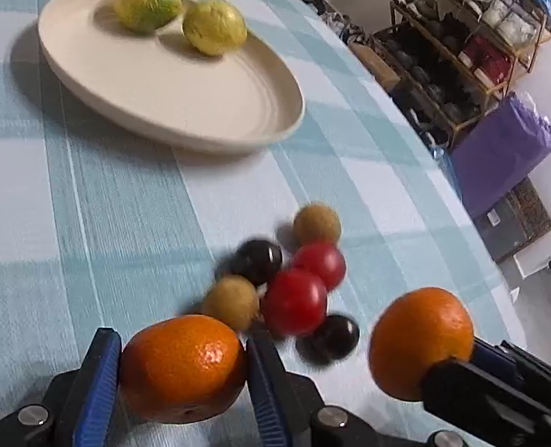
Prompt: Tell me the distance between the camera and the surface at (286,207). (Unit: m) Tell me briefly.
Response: Estimated at 0.251 meters.

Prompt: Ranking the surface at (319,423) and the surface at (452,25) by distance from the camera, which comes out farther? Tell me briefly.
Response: The surface at (452,25), by depth.

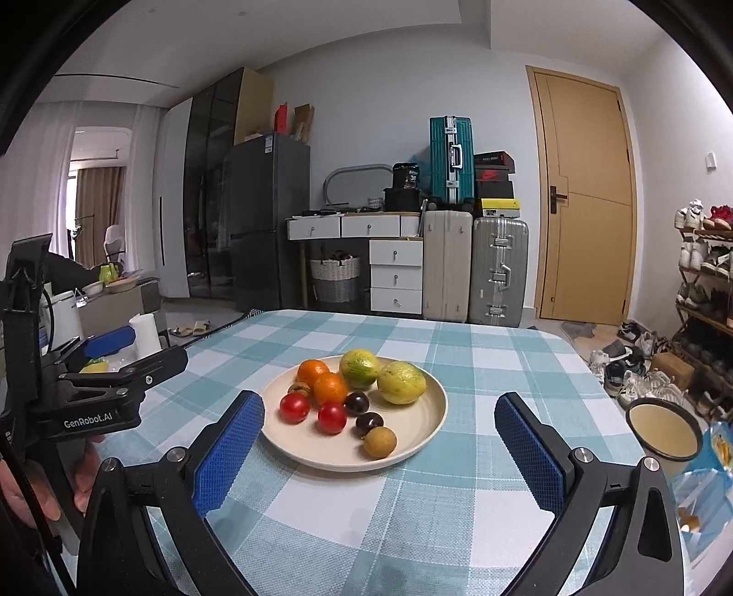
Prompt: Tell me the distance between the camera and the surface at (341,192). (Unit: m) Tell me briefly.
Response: Estimated at 2.056 meters.

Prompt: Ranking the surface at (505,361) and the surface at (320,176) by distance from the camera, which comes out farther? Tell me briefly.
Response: The surface at (320,176), by depth.

